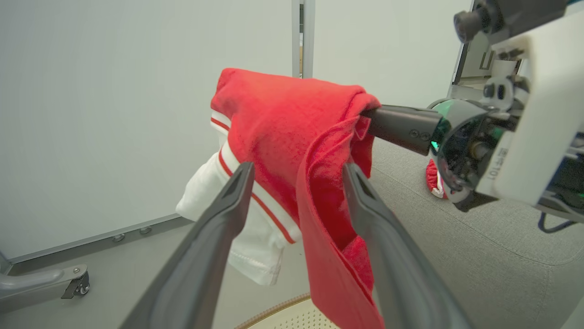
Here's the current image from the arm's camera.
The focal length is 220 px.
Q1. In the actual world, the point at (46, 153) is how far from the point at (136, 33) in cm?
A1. 38.8 cm.

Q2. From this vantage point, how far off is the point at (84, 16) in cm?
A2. 48.1 cm.

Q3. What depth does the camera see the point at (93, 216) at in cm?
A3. 65.2 cm.

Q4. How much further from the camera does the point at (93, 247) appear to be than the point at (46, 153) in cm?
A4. 18.9 cm.

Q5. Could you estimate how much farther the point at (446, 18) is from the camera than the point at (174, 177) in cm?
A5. 30.7 cm.

